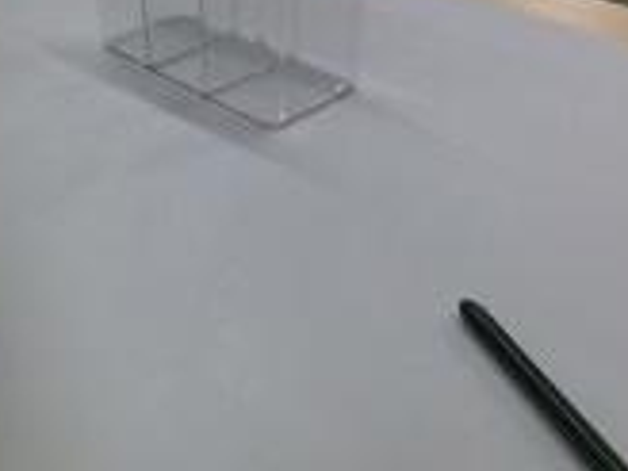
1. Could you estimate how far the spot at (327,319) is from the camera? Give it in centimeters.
I'd estimate 26.0 centimeters.
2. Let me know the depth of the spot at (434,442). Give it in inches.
That's 8.8 inches.
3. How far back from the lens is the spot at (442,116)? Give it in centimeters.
36.4 centimeters from the camera.
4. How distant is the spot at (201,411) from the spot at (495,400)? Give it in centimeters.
Around 8.1 centimeters, point to point.
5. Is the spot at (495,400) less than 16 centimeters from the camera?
no
